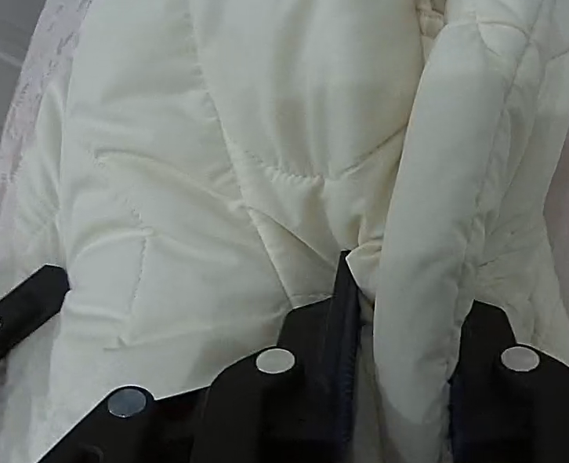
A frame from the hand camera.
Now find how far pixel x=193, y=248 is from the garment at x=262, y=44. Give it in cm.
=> 5.7 cm.
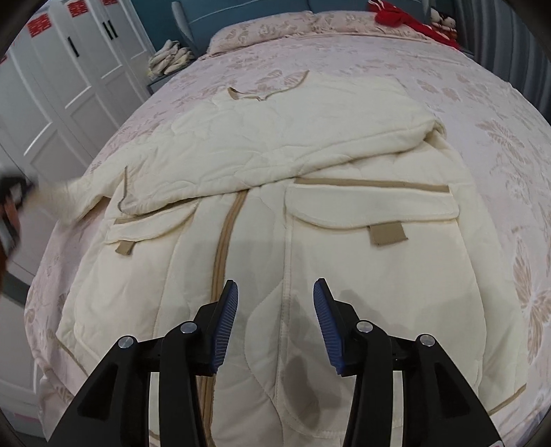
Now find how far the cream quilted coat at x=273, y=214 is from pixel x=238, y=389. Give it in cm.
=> 14.4 cm.
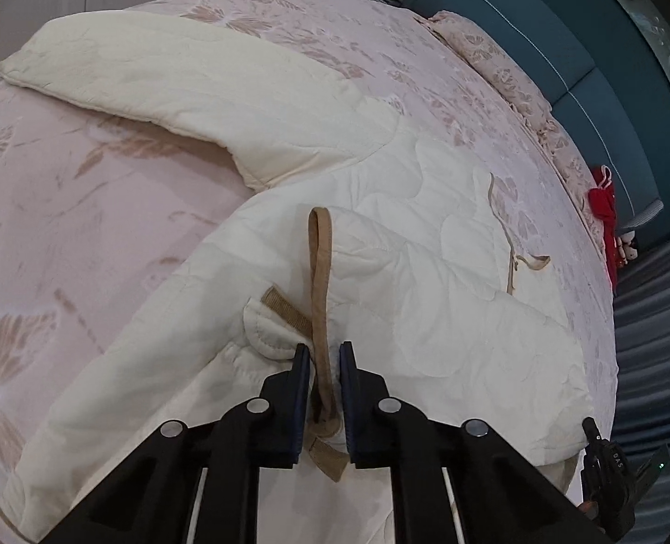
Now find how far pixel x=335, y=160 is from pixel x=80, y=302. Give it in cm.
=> 19.0 cm.
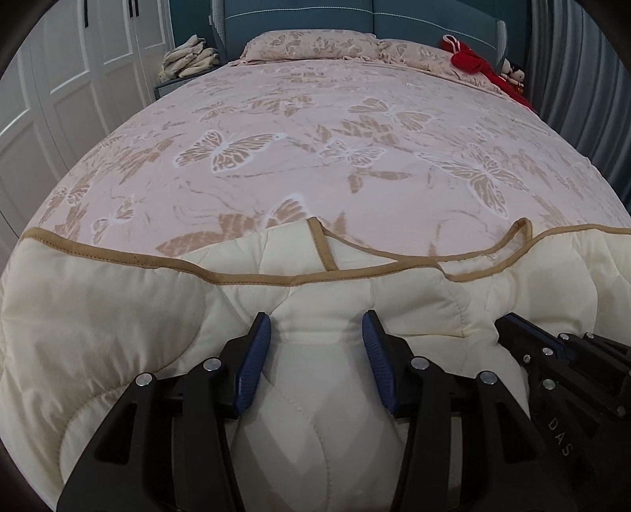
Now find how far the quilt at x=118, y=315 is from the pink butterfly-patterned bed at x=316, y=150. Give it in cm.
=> 23.3 cm.
